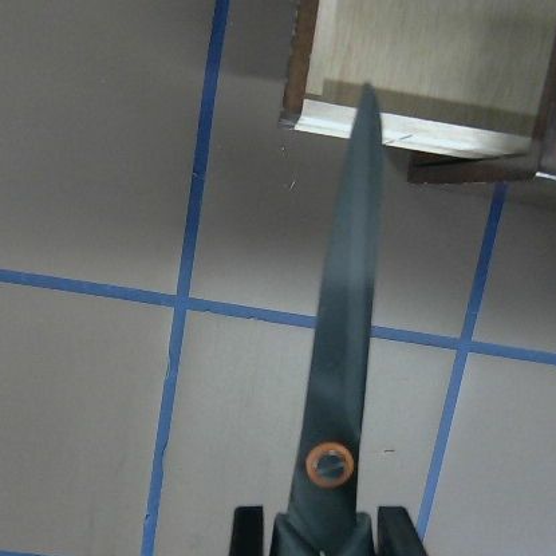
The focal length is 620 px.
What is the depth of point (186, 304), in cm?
49.3
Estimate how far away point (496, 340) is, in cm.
52.3
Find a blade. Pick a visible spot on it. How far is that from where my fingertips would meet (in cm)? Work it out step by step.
Where the fingertips would meet: at (319, 546), depth ≈ 16.0 cm
Blade: at (319, 512), depth ≈ 14.4 cm
Forward = object depth − fingertip depth = 14.4 − 16.0 = -1.6 cm
Right of the fingertips ≈ -0.1 cm
Down from the fingertips ≈ -1.4 cm
Straight-line distance = √(forward² + right² + down²) = √((-1.6)² + (-0.1)² + (-1.4)²) = 2.1 cm
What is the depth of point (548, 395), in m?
0.54
